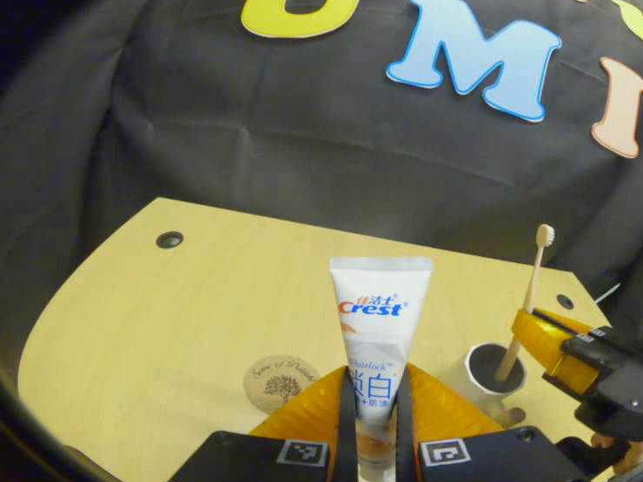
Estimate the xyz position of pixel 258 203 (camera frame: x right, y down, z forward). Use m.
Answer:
(-0.182, -0.119, 0.776)

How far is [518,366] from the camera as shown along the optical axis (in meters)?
0.242

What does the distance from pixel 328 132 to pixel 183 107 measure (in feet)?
1.500

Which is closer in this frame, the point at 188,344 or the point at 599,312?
the point at 188,344

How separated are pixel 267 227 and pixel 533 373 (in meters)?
0.666

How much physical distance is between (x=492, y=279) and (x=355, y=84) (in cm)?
64.5

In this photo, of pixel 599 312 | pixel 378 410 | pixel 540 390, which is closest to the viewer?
pixel 378 410

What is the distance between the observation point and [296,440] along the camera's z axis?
68mm

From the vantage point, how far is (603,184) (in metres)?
0.483

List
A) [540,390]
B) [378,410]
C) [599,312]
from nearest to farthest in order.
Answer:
[378,410] < [540,390] < [599,312]

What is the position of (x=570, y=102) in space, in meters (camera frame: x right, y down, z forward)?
(0.621, -0.428, 0.415)

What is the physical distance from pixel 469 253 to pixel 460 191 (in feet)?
0.724

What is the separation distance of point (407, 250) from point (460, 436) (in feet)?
2.049

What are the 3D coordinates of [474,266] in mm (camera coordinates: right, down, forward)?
(391, 75, 634)

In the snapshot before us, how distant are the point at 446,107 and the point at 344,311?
67.3 centimetres

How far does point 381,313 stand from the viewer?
0.083 m

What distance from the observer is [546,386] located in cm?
29.9

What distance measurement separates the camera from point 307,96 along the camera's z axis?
611 mm

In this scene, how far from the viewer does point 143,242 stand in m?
0.538

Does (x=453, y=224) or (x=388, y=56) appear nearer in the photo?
(x=388, y=56)

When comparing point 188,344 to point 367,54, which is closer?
point 188,344

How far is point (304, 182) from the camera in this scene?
0.725 meters

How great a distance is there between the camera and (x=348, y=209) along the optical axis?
74.1 cm
